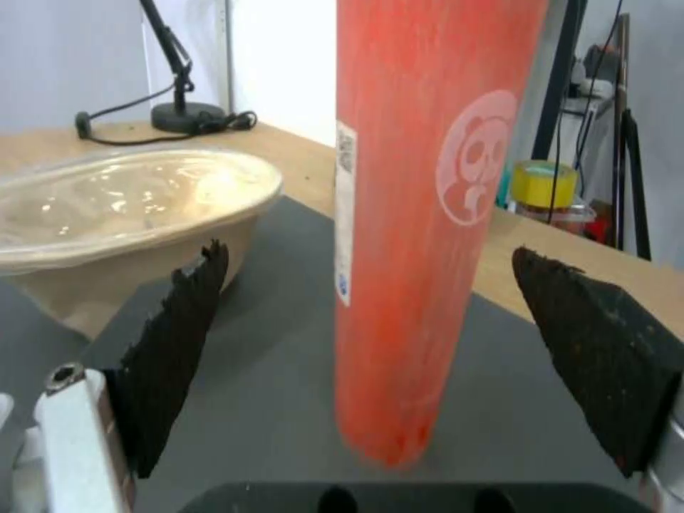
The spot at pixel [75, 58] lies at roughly 37.3 inches from the camera.
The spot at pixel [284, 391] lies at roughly 8.1 inches from the camera.
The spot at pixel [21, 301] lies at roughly 9.4 inches from the camera.
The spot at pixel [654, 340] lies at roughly 3.1 inches from the camera.
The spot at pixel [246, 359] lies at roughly 8.7 inches from the camera.
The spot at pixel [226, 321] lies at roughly 9.6 inches from the camera.
